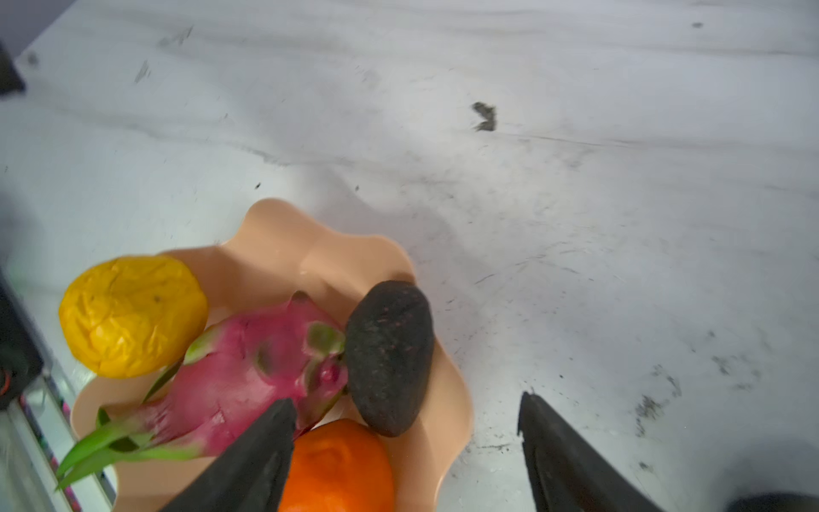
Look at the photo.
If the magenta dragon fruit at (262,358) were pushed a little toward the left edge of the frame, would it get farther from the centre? Yes
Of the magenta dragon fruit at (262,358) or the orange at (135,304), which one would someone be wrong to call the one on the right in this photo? The orange
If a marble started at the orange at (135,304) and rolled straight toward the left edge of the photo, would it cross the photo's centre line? No
